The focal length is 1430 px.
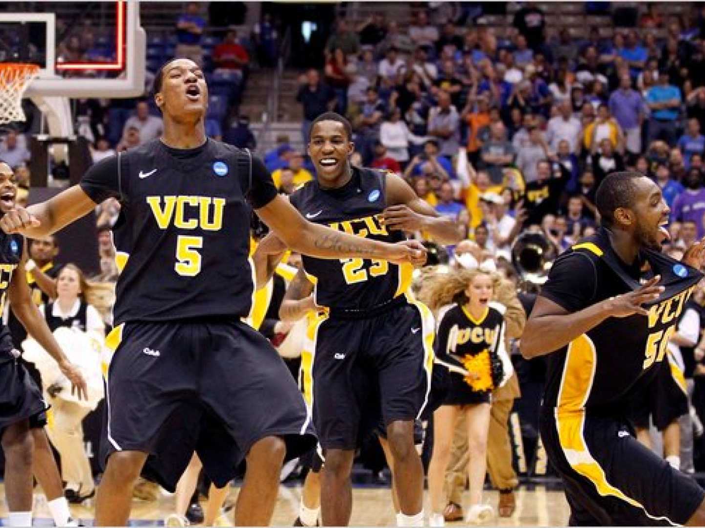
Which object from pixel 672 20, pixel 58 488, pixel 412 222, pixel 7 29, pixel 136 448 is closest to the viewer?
pixel 136 448

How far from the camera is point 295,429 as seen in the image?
560cm

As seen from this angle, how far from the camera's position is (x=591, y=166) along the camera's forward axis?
18.2m

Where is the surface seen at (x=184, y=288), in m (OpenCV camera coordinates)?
(-0.67, 0.10, 5.68)

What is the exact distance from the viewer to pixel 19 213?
5.60 metres

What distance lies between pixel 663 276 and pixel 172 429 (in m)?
2.12

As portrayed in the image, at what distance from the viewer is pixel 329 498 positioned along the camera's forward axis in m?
7.50

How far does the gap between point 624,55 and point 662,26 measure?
5.12ft

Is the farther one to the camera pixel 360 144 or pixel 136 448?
pixel 360 144

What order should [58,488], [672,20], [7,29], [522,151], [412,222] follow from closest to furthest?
[412,222], [58,488], [7,29], [522,151], [672,20]

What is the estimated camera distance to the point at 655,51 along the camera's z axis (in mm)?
21725

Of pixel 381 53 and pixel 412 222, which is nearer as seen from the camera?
pixel 412 222

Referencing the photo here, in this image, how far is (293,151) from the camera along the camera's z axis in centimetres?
1870

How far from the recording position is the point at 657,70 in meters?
21.1

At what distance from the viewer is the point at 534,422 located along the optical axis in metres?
12.9

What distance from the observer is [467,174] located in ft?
60.5

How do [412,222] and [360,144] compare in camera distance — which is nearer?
[412,222]

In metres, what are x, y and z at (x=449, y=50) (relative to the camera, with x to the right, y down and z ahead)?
(1.49, -3.30, 22.10)

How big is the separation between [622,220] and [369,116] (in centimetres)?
1440

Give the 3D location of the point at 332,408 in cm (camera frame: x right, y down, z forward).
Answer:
(-11, 78, 764)

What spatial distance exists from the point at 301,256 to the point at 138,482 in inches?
168

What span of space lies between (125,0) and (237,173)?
23.6 ft

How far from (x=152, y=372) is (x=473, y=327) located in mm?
5693
